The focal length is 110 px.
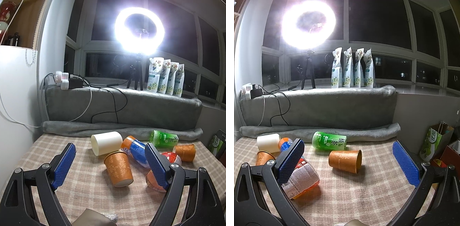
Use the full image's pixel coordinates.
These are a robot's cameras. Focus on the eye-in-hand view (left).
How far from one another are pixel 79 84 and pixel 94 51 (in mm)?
842

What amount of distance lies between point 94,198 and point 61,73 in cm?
47.6

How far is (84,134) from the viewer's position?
448 millimetres

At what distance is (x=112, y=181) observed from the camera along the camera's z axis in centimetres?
23.1

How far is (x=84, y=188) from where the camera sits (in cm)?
22.3

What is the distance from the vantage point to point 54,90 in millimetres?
434

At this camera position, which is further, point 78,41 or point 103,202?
point 78,41

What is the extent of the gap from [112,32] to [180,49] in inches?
36.72

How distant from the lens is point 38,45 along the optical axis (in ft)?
1.137

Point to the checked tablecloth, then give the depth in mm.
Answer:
[84, 191], 214 mm

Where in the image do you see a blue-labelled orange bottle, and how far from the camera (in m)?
(136,151), 0.325 m

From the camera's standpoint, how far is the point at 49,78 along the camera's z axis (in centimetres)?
50.1

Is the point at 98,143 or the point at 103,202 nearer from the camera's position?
the point at 103,202

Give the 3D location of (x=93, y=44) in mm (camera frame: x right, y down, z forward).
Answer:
(-214, -790, 1028)

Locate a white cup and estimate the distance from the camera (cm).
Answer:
[106, 143], 34.0 cm

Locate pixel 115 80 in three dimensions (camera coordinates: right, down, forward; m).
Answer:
(0.028, -0.377, 1.216)

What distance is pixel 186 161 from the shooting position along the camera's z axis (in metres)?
0.324

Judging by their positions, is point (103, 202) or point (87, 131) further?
point (87, 131)

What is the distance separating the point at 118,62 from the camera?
1.163 m

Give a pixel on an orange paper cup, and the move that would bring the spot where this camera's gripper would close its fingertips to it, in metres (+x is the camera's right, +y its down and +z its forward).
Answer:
[119, 169], offset (0.019, 0.104, 0.112)

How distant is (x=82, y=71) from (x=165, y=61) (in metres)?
0.898
